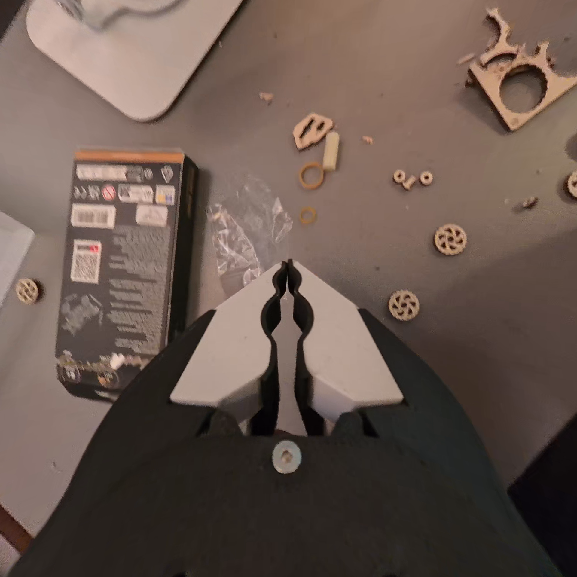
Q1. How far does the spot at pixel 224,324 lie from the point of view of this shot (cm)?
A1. 8.8 cm

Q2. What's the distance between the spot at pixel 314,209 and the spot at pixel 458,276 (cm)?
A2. 11.9 cm

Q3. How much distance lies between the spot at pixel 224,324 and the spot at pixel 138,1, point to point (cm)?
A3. 29.4 cm

